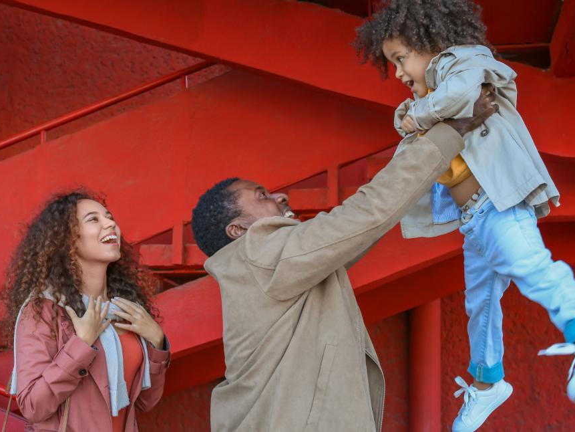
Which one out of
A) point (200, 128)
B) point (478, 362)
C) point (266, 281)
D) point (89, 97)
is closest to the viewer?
point (266, 281)

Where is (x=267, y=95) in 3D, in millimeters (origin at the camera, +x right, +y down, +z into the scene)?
(-125, -749, 4870)

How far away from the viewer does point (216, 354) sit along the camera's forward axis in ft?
18.2

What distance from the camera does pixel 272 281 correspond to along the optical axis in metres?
2.48

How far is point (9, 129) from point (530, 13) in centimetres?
399

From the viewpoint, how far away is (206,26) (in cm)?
434

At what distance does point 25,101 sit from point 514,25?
3.81m

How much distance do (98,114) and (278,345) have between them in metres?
4.23

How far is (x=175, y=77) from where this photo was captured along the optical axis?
4.91 metres

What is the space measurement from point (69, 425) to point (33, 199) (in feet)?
6.24

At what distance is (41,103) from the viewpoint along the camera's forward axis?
6203 mm

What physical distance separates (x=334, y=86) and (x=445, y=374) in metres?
2.64

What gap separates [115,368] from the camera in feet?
10.7

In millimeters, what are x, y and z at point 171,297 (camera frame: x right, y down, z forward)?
(-679, 477, 4566)

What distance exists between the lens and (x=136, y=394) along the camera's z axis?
11.2ft

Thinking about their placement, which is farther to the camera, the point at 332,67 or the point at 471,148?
the point at 332,67

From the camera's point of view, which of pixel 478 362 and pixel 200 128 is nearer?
pixel 478 362

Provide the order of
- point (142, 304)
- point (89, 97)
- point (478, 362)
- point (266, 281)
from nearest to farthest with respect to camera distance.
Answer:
point (266, 281) < point (478, 362) < point (142, 304) < point (89, 97)

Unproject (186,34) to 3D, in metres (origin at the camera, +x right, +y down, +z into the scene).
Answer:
(-0.56, -1.01, 4.33)

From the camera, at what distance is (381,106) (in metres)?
4.27

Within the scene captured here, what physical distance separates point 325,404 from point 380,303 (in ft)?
10.8

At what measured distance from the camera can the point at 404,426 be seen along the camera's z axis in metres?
5.88

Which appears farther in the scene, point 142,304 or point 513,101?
point 142,304
